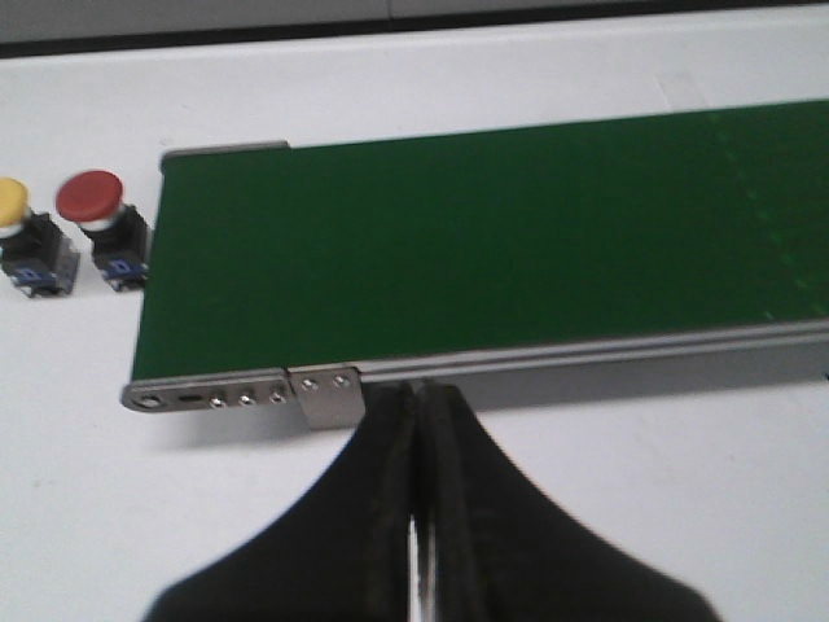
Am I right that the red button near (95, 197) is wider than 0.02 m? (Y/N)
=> Y
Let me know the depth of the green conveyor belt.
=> 0.353 m
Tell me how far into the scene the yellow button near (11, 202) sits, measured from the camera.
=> 0.371 m
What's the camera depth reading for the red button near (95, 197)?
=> 0.371 m
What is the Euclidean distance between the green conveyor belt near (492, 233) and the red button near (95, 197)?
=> 0.231 m
